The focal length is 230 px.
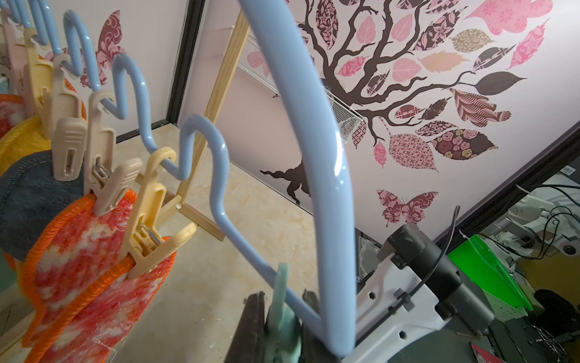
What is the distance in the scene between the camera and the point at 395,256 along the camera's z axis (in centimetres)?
21.8

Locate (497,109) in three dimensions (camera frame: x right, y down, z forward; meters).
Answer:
(0.535, -0.174, 0.621)

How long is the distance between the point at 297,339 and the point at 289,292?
1.2cm

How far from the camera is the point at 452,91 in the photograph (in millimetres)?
625

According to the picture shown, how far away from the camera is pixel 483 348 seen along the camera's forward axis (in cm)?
74.6

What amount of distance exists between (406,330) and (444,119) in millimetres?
629

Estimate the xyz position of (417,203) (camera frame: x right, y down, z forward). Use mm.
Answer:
(419, 68, 787)

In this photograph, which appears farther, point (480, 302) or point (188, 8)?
point (188, 8)

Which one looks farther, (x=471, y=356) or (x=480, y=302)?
(x=471, y=356)

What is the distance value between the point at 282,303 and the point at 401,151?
29.30 inches

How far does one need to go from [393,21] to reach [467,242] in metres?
0.671

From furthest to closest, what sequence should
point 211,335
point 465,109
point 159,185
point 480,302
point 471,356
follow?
point 471,356 > point 465,109 > point 211,335 > point 480,302 > point 159,185

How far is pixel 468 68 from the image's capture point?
0.594 m

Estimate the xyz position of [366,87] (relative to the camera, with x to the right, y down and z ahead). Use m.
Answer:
(0.216, -0.253, 0.665)

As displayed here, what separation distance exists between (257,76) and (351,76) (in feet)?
0.939

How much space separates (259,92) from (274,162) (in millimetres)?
235

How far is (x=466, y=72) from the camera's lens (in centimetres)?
59.9

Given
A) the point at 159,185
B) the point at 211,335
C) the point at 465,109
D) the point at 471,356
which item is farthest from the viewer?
the point at 471,356

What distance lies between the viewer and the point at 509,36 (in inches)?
21.71

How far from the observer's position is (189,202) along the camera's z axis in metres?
0.590

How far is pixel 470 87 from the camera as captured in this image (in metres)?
0.611

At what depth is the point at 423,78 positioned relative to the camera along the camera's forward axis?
2.048ft

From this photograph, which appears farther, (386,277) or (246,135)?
(246,135)
